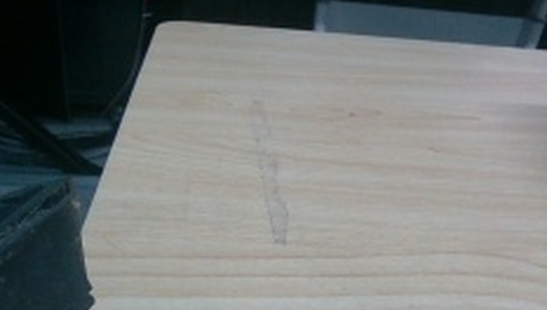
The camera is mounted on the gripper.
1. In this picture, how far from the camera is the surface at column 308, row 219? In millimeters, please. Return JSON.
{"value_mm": 248}
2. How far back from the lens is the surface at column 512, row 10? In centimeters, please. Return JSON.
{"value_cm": 148.3}
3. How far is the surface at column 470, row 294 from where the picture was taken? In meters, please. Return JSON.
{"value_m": 0.211}
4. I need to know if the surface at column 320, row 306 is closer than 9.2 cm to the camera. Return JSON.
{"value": false}
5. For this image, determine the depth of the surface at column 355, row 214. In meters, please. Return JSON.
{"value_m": 0.255}
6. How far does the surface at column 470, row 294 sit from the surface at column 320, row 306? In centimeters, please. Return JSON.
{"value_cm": 6.6}
